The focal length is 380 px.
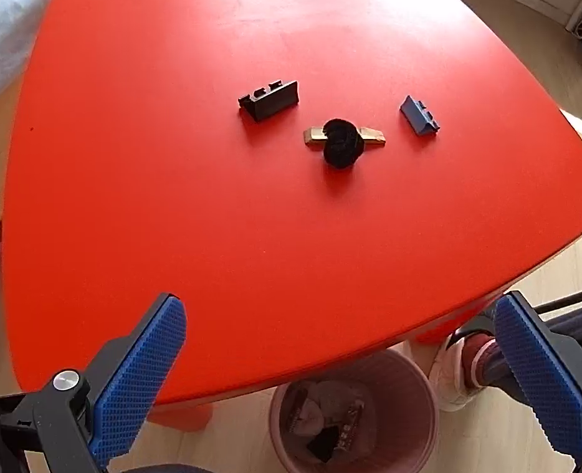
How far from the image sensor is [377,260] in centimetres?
22.7

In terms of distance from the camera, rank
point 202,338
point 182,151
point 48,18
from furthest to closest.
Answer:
1. point 48,18
2. point 182,151
3. point 202,338

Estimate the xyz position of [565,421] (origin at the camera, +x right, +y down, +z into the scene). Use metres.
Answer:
(0.058, 0.044, 0.062)

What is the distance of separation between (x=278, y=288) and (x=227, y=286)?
2.8 cm

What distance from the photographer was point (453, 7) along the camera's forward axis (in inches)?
15.75

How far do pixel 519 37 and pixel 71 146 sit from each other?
5.841ft

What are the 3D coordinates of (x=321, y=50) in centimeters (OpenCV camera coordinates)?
(2.4, -16.7, 31.6)

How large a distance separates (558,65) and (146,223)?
1778 mm

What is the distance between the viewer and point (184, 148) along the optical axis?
251 mm

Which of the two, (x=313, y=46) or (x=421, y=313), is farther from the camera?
(x=313, y=46)

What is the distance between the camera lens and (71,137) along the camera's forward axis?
0.24m

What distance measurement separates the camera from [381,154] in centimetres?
26.6

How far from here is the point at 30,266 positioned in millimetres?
199

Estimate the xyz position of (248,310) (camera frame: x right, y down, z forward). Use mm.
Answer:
(-24, 40, 206)

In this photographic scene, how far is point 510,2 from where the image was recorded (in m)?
1.49

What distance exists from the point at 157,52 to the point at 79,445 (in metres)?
0.32

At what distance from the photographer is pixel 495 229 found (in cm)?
24.5

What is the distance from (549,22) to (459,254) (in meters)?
2.10

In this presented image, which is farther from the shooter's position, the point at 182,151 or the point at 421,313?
the point at 182,151

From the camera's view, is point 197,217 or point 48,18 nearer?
point 197,217

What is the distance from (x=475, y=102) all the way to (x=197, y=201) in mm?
261

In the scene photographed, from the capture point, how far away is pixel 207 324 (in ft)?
0.65

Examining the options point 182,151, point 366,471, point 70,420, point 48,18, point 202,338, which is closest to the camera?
point 70,420
